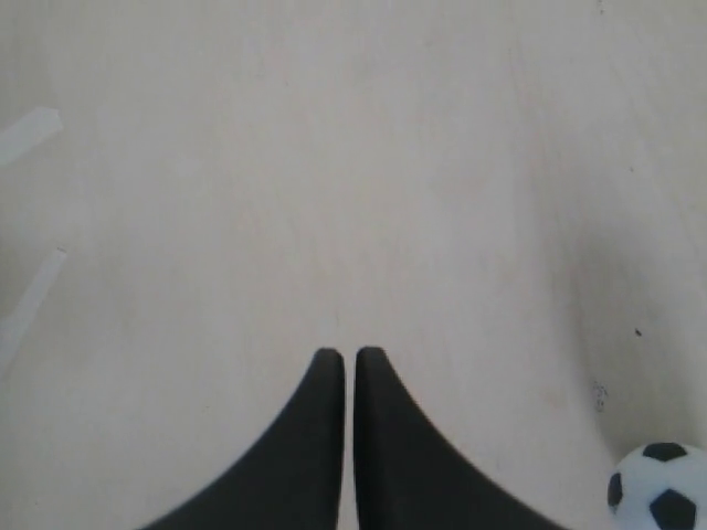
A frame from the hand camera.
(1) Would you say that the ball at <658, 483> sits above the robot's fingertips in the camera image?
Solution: no
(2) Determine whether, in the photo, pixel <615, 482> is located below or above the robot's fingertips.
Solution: below
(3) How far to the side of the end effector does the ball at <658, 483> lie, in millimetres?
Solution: right by 80 millimetres
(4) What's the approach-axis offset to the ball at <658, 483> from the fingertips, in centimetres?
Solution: roughly 0.8 centimetres
